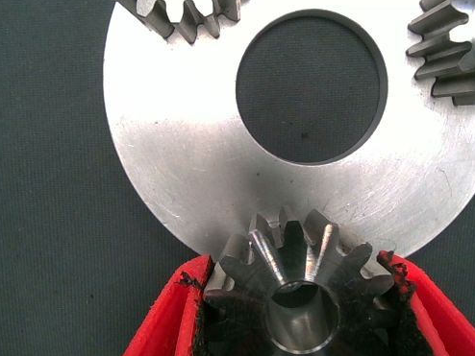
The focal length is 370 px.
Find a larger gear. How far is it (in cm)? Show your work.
Location: (300, 313)
Endpoints: (214, 307), (386, 307)
Apparent span = 386 − 214 = 172 px
Real span ≈ 3.6 cm
Depth = focal length × real span ÷ apparent span = 370 × 3.6 ÷ 172 = 7.7 cm
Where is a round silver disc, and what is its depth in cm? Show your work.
Location: (202, 174)
Endpoints: (106, 100), (432, 98)
Apparent span = √((432 − 106)² + (100 − 98)²) = 326 px
Real span ≈ 10.6 cm
Depth = focal length × real span ÷ apparent span = 370 × 10.6 ÷ 326 = 12.0 cm
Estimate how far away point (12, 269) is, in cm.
13.2
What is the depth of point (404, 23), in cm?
11.7
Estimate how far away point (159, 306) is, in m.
0.07
